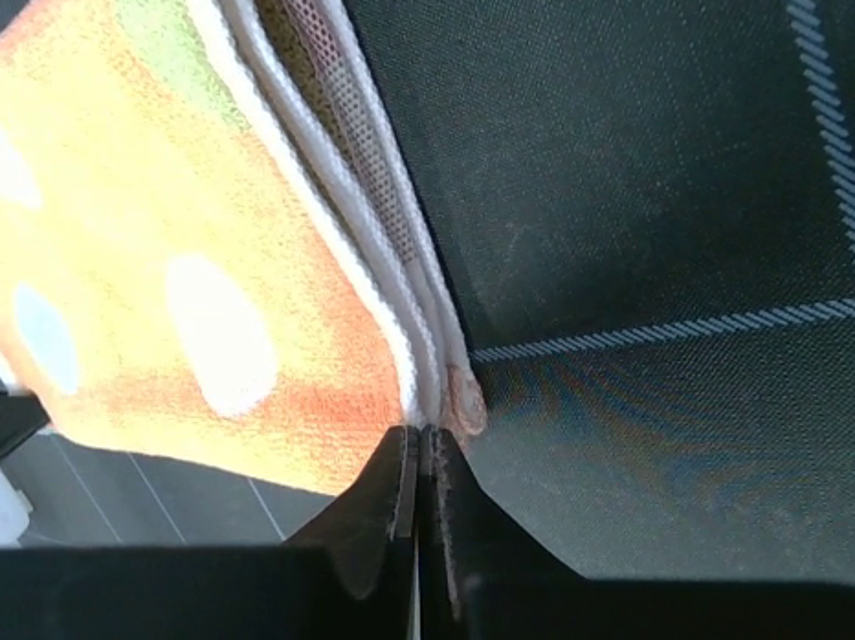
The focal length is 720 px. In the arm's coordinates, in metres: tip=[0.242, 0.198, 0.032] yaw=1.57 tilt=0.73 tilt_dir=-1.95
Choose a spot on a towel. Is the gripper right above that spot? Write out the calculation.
Towel: pixel (158, 198)
Going straight down, the gripper lands at: (464, 414)
Error right in the picture ~ -0.078 m
Error up in the picture ~ 0.035 m
Picture right, in the arm's axes = (cos(yaw), sin(yaw)) = (cos(1.57), sin(1.57)) = (0.001, 1.000)
Picture up, in the arm's axes = (-sin(yaw), cos(yaw)) = (-1.000, 0.001)
Move = error right * picture right + error up * picture up = -0.078 * (0.001, 1.000) + 0.035 * (-1.000, 0.001) = (-0.035, -0.078) m
Goal = tip + move = (0.242, 0.198) + (-0.035, -0.078) = (0.207, 0.120) m
Distance to move = sqrt((-0.035)**2 + (-0.078)**2) = 0.085 m
Lined up (within 0.02 m)? 0.085 >= 0.02, so no
